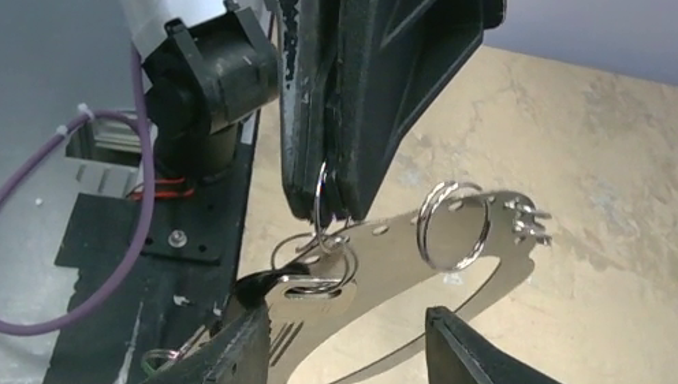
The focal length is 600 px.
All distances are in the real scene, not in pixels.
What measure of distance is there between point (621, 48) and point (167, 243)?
0.621 m

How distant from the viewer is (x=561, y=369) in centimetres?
47.1

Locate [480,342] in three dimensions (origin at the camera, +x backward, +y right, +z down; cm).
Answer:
(-10.5, 2.5, 2.7)

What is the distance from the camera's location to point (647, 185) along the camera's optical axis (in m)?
0.633

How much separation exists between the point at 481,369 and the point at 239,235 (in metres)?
0.402

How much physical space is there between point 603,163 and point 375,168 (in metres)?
0.580

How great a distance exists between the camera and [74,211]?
456 mm

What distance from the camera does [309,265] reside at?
14.1 centimetres

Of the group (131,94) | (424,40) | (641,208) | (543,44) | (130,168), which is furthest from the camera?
(543,44)

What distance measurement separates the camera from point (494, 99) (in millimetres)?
664

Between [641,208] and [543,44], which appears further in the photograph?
[543,44]

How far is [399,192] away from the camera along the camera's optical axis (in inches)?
21.64

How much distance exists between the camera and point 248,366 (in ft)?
0.368

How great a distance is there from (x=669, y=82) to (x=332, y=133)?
0.819 m

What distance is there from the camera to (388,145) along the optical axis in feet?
0.454

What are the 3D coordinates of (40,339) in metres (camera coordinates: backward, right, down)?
(-0.395, -0.197, 0.098)

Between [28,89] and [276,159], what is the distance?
0.223m

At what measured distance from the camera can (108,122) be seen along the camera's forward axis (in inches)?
20.27

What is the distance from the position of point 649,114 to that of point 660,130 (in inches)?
1.09

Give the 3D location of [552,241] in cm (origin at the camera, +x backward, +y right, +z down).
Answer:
(-55.1, 20.1, 4.6)

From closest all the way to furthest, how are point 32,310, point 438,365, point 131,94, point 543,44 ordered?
point 438,365 < point 32,310 < point 131,94 < point 543,44

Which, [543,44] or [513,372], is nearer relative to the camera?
[513,372]

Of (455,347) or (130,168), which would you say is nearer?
(455,347)
